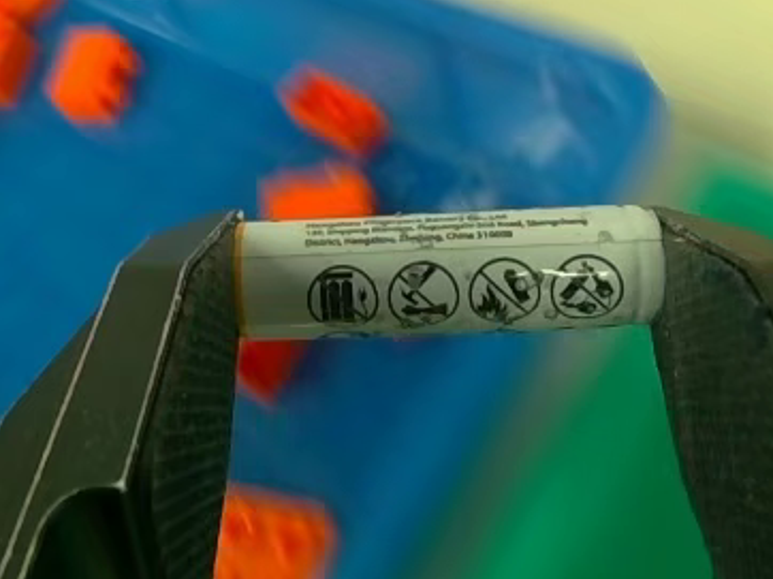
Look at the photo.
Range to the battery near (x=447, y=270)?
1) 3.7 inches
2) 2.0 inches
1) 3.7 inches

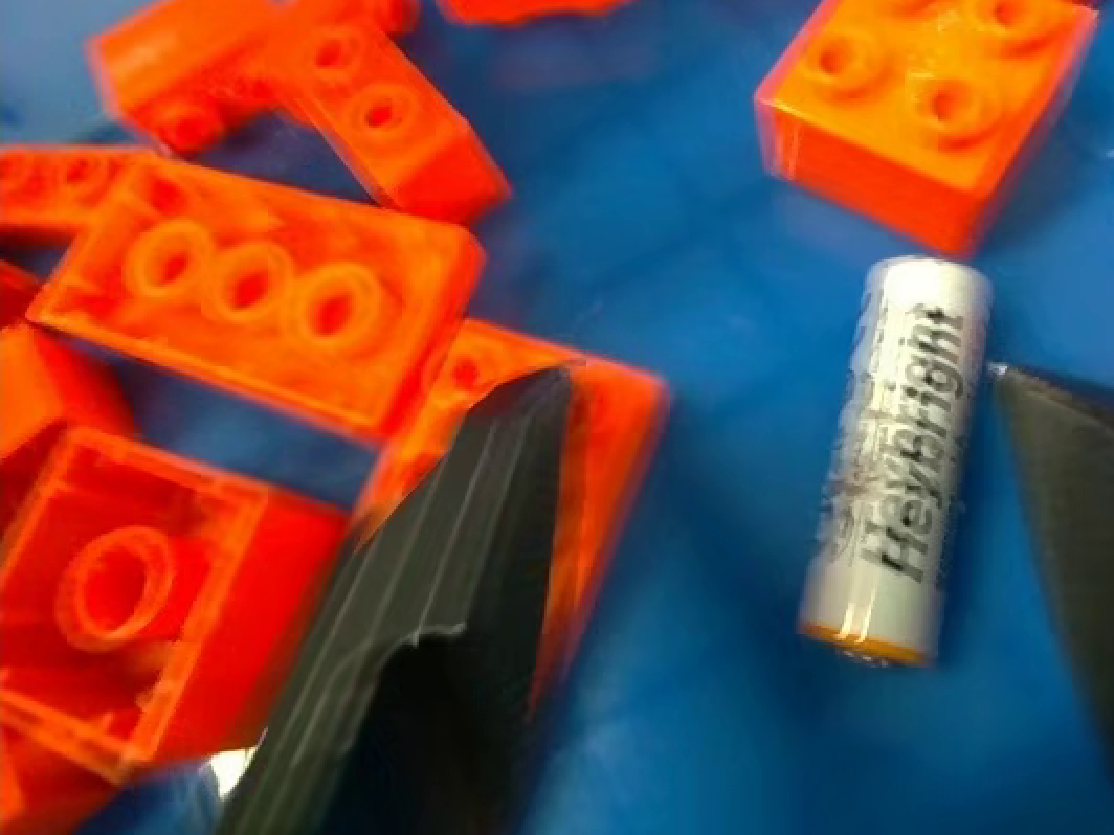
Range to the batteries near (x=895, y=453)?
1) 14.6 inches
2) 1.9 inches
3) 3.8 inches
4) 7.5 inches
3) 3.8 inches

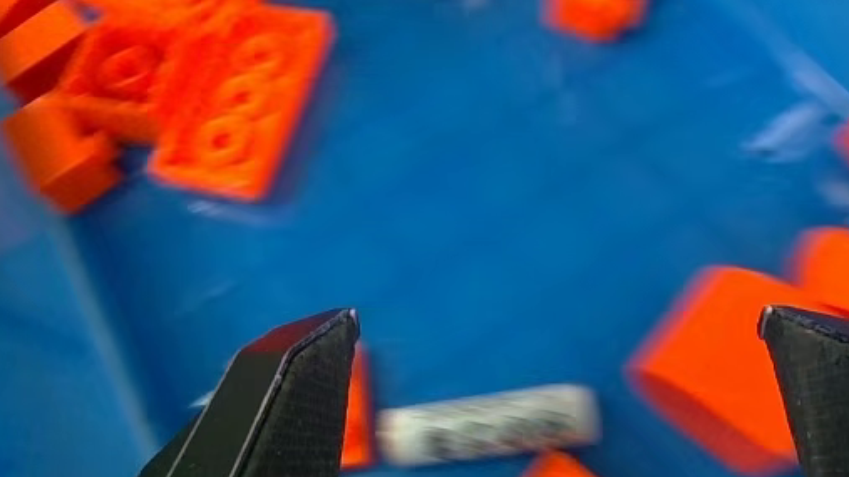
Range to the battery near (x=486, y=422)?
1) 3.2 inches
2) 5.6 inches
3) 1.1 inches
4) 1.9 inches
2) 5.6 inches

